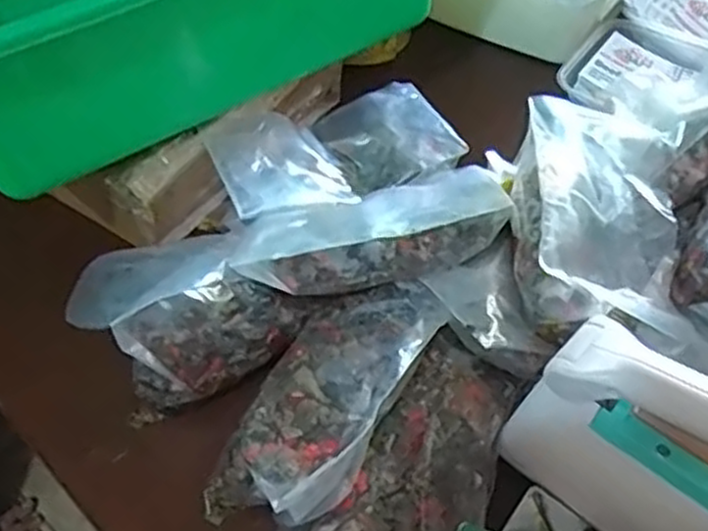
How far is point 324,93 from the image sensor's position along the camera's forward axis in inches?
26.41

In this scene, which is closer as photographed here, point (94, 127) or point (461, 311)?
point (461, 311)

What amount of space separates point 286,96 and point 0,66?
22.9 centimetres

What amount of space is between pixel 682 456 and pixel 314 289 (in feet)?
0.770

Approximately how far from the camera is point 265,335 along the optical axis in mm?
497

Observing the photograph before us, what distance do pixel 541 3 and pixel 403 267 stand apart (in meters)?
0.334

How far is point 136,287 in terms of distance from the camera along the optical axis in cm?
47.4

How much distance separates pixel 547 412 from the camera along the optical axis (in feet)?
1.419

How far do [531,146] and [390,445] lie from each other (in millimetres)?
217

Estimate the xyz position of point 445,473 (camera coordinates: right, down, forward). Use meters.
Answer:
(0.053, 0.120, 0.440)

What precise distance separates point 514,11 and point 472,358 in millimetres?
368

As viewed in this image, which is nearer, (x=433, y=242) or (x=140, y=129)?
(x=433, y=242)

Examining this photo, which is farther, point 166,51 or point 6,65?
point 166,51

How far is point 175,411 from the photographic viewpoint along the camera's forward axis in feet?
1.631

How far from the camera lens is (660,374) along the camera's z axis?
0.362 meters

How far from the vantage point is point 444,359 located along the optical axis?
481 millimetres

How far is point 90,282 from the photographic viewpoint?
49.2 centimetres

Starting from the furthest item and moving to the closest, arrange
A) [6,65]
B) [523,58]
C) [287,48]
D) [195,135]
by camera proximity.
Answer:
[523,58]
[287,48]
[195,135]
[6,65]

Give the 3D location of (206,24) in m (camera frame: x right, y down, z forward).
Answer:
(-0.100, -0.165, 0.532)

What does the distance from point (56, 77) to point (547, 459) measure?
0.365 meters

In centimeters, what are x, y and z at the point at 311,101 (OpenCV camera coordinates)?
(-3.5, -13.9, 65.7)

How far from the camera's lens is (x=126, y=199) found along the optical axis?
1.764 feet

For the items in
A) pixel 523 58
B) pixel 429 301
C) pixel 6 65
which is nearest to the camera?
pixel 6 65
